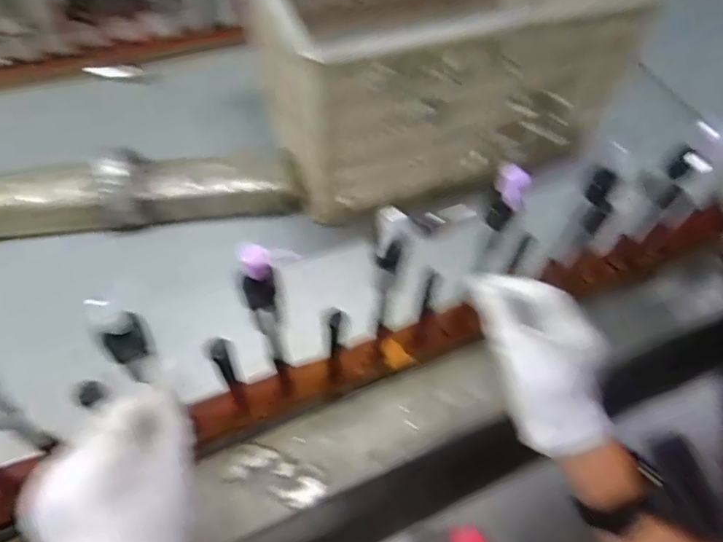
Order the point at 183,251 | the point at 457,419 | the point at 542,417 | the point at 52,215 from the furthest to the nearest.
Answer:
the point at 183,251 → the point at 52,215 → the point at 457,419 → the point at 542,417

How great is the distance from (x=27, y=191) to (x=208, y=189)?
20.2cm

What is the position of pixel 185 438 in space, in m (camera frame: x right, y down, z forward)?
(-0.116, 0.112, 0.350)

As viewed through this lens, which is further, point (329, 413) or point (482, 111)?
point (482, 111)

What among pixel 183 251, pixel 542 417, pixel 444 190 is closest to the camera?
pixel 542 417

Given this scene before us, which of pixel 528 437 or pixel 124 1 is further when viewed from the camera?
pixel 124 1

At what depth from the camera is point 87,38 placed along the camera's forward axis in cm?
81.8

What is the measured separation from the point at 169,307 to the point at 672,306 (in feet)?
2.596

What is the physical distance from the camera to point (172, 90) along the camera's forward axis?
833 mm

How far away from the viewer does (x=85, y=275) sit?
2.591 feet

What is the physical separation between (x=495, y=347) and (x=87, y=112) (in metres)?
0.725

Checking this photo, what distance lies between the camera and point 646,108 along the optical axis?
0.995 m

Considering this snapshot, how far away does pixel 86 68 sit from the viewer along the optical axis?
0.816 meters

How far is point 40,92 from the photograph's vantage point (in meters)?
0.781

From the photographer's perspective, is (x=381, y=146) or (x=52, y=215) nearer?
(x=52, y=215)

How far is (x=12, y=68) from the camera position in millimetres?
810

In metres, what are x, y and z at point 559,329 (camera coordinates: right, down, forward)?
(0.147, 0.044, 0.377)

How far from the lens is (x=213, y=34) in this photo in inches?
33.23

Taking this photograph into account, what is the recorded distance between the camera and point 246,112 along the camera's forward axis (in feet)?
2.813

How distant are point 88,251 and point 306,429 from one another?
1.484ft

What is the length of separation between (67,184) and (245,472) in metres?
0.398

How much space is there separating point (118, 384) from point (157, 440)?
53.5 cm

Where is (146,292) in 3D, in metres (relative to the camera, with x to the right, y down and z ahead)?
(-0.335, 0.035, 0.831)
